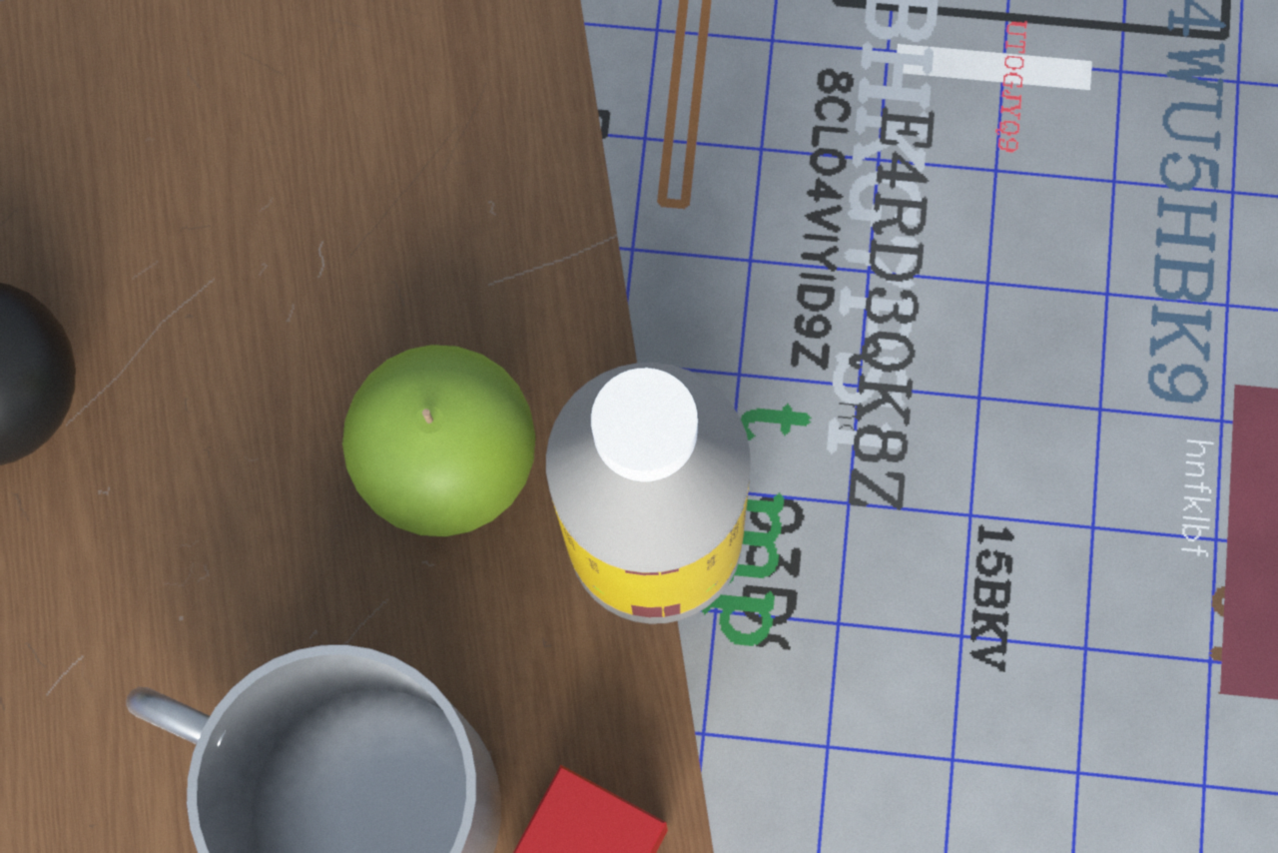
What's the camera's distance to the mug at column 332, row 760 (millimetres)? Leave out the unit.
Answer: 796
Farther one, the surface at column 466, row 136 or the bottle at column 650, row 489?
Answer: surface at column 466, row 136
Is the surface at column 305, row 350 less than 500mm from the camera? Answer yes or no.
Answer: No.
